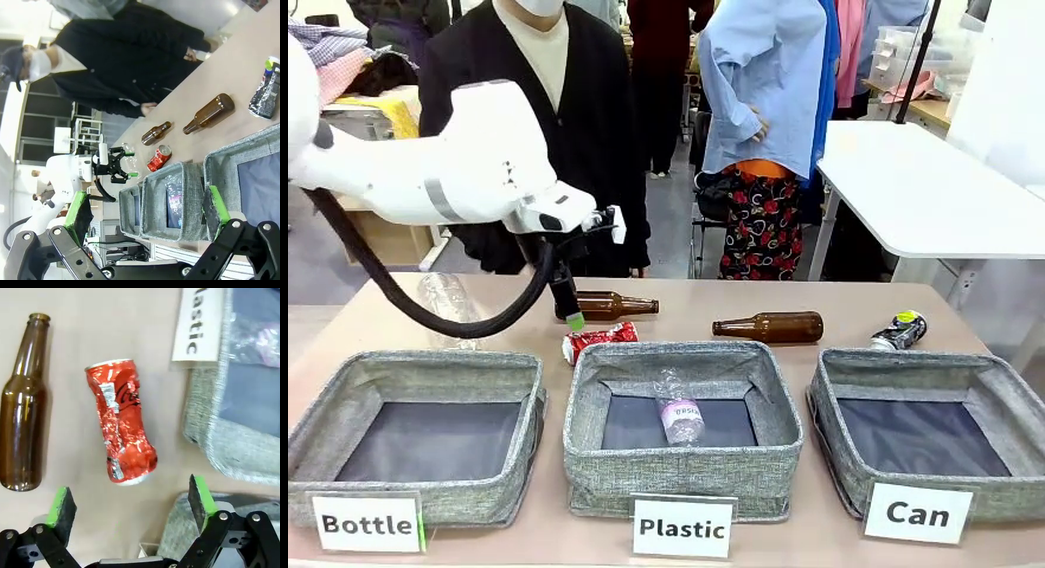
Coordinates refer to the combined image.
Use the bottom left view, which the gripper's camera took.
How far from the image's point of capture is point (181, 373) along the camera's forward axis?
23.8 cm

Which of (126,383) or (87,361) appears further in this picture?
(87,361)

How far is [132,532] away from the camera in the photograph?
10.49 inches

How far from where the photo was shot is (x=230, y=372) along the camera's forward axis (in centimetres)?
23.4

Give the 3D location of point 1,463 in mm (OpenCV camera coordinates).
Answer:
(-149, 39, 191)

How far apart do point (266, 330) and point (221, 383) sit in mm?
163

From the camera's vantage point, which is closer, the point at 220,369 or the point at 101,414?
the point at 220,369

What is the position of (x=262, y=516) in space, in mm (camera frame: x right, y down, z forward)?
(65, 45, 91)

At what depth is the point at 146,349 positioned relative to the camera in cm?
23.1

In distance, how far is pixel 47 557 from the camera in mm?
73

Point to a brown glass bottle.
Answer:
(22, 416)

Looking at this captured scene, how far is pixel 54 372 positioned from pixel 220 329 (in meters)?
0.183

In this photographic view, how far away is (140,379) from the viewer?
235mm

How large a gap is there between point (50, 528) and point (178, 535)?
16.7cm

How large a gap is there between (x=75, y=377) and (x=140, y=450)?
11.1 centimetres

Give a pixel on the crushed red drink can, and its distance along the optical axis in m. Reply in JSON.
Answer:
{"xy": [121, 422], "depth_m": 0.204}

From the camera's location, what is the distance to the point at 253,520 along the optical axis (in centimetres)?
9.0

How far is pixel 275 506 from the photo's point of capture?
0.245 m

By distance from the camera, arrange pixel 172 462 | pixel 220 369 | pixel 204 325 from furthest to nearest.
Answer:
pixel 172 462
pixel 204 325
pixel 220 369
